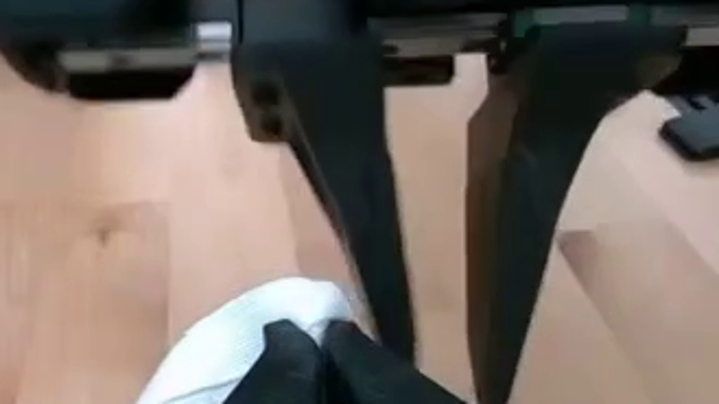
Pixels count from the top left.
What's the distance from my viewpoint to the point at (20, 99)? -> 35.6 centimeters
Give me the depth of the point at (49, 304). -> 23.7 centimeters
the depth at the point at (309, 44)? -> 14.3 centimeters
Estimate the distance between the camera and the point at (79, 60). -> 15.0 centimeters
